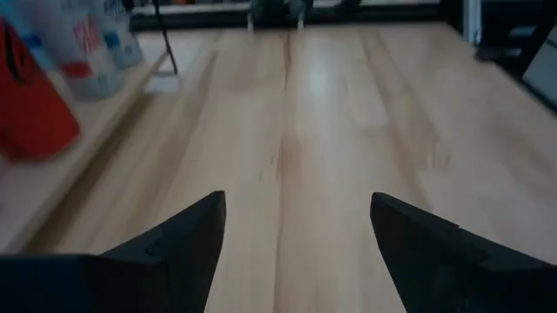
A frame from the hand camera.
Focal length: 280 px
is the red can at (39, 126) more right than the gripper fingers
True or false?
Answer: false
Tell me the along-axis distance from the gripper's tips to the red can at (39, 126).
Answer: 5.3 in
